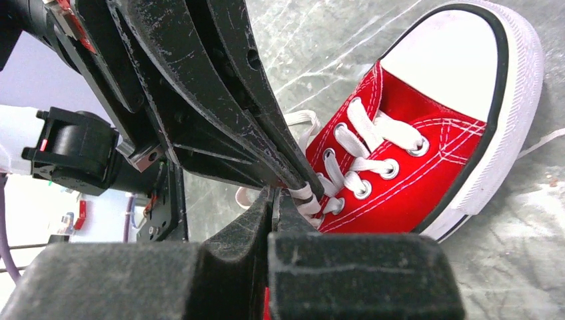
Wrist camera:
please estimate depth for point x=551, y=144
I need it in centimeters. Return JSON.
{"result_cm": 13.0}
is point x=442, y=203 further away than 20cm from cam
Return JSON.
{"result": false}
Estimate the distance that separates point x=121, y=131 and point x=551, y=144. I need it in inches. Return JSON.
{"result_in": 8.1}
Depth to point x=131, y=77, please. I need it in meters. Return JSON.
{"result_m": 0.114}
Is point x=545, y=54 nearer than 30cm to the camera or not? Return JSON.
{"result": true}
